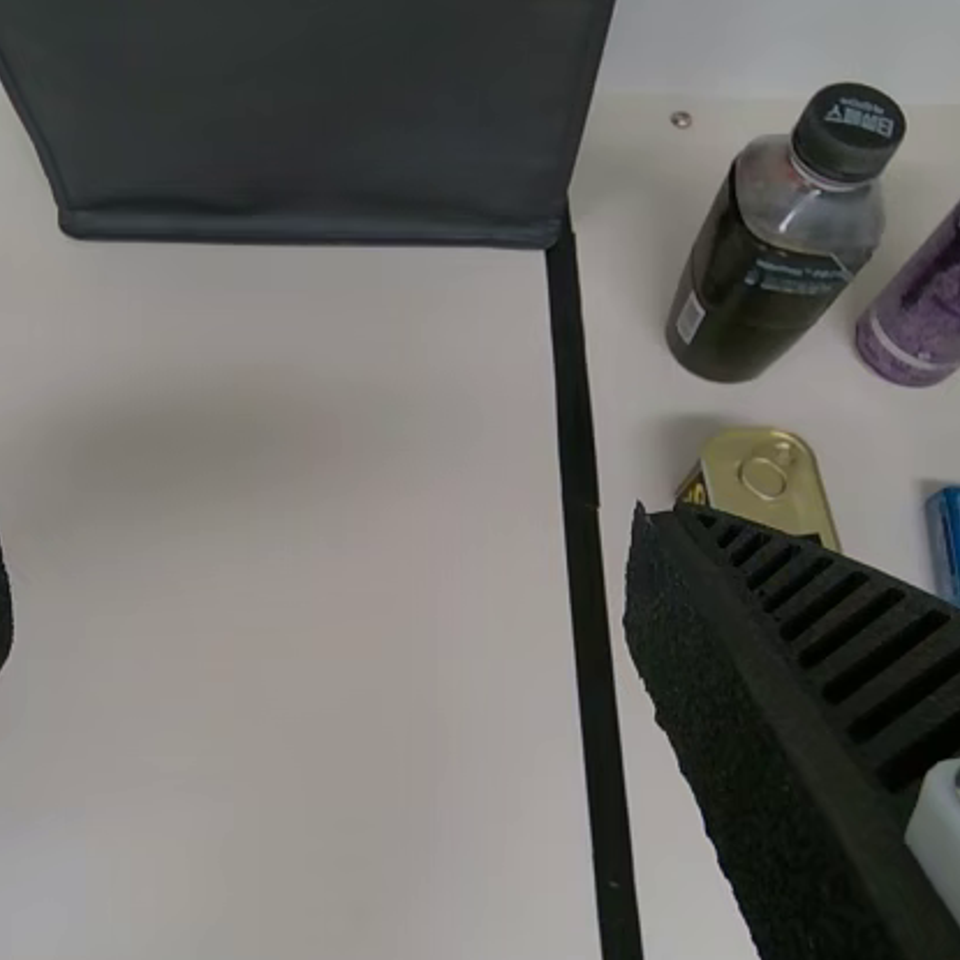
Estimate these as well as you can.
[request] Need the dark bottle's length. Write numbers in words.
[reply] Sixteen centimetres
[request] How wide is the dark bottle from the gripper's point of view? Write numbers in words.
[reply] Seven centimetres
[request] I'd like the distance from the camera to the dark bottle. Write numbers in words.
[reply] Forty centimetres
